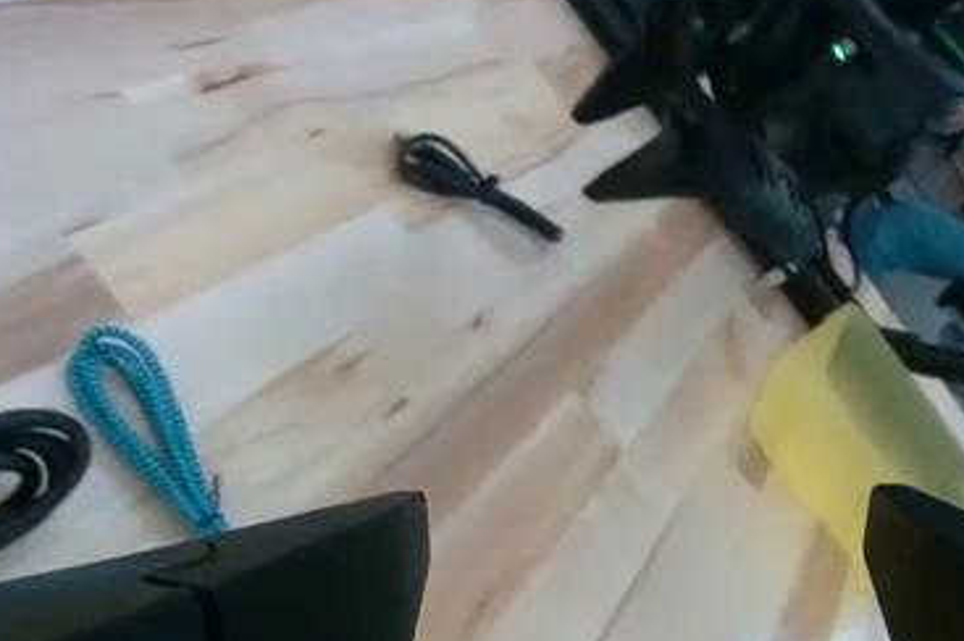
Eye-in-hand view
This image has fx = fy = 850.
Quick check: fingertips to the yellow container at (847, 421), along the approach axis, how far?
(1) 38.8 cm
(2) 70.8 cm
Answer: (1)
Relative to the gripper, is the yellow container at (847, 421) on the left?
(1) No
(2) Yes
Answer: (1)
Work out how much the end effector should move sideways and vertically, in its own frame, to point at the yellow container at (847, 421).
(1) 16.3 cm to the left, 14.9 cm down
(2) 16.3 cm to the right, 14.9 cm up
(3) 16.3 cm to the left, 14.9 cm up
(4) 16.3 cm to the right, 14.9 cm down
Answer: (4)
